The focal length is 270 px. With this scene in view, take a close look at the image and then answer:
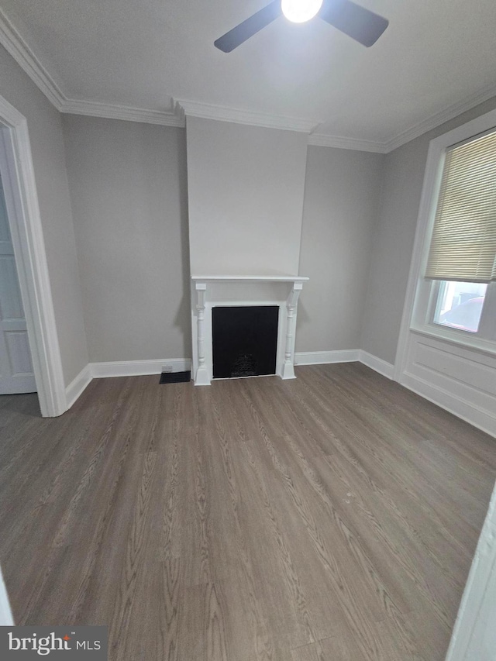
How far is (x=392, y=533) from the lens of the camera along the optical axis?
55.4 inches

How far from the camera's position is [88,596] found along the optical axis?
1.10m

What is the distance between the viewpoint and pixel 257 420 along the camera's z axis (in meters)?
2.33

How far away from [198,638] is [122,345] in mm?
2562

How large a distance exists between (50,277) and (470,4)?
10.4 ft

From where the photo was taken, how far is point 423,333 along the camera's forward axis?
2803mm

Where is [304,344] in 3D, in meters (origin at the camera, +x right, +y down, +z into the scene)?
(0.74, 0.18, 3.56)

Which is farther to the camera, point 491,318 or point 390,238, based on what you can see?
point 390,238

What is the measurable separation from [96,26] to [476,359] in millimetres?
3615

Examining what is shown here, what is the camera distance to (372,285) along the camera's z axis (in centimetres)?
350

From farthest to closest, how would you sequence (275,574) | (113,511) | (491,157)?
(491,157) > (113,511) > (275,574)

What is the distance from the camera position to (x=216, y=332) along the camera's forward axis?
301 cm

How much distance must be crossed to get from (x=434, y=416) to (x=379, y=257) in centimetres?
191

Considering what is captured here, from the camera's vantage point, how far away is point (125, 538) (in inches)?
52.9

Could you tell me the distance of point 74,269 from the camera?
8.82 feet

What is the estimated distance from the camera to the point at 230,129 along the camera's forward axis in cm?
264

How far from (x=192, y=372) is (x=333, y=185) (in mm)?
2712

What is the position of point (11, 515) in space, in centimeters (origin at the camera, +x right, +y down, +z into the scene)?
(-125, 98, 144)

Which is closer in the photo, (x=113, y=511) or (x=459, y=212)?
(x=113, y=511)

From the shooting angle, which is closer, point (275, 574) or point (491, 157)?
point (275, 574)

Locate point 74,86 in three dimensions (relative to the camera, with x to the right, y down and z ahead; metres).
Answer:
(-1.41, -1.99, 2.23)

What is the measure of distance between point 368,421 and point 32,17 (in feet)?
11.8

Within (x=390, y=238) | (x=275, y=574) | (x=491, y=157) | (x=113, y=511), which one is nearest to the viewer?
(x=275, y=574)
